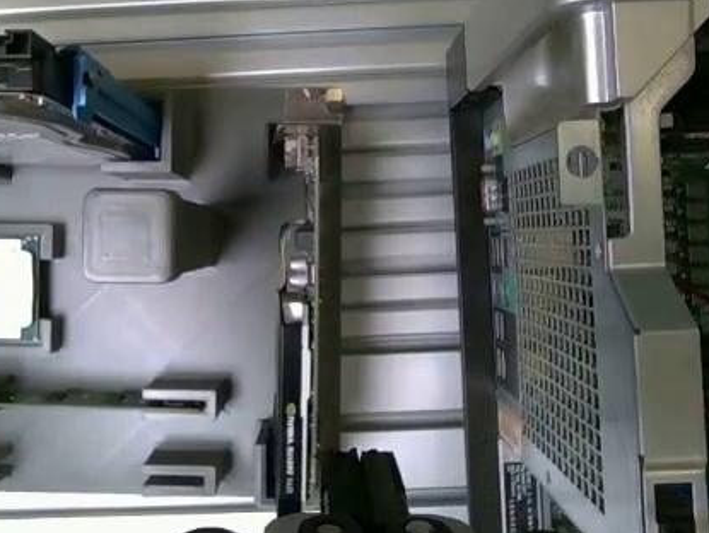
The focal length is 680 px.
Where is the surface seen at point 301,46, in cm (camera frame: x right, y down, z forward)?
(-2.7, -11.4, 34.1)

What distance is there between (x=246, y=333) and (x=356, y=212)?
83 millimetres

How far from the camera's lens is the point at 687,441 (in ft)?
0.596

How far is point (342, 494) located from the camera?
0.437ft

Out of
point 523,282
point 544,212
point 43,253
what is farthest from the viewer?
point 43,253

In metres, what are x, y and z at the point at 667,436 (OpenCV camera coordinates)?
(0.080, 0.043, 0.181)

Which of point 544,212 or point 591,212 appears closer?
point 591,212

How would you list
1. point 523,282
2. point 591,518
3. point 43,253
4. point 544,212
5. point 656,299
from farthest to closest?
1. point 43,253
2. point 523,282
3. point 544,212
4. point 591,518
5. point 656,299

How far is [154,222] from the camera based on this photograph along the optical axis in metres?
0.199

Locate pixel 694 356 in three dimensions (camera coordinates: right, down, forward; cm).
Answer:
(8.7, 2.3, 18.0)

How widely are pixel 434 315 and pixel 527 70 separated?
0.129 metres

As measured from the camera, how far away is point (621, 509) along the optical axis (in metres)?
0.197

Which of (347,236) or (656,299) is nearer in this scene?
(656,299)

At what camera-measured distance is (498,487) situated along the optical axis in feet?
1.105

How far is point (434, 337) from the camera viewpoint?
350 millimetres

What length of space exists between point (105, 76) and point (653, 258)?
0.612ft

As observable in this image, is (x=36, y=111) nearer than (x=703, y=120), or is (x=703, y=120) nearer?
(x=36, y=111)

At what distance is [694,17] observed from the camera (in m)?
0.180

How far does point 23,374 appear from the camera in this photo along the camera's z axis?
334 millimetres

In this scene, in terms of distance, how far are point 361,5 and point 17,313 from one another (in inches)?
9.14

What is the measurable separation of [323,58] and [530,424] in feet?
0.658

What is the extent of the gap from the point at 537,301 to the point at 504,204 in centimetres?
5.7

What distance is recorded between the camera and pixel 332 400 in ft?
1.116
